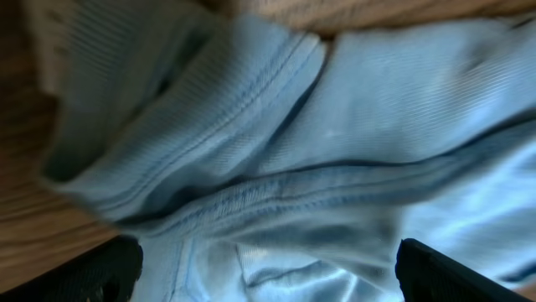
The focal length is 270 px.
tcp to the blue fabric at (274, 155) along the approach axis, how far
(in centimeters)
~2.3 cm

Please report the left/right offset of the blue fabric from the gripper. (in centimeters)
0.3 cm right

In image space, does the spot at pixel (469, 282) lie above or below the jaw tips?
below

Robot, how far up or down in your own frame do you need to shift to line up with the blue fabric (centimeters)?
2.5 cm up

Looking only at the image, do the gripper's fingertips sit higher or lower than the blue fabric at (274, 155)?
lower

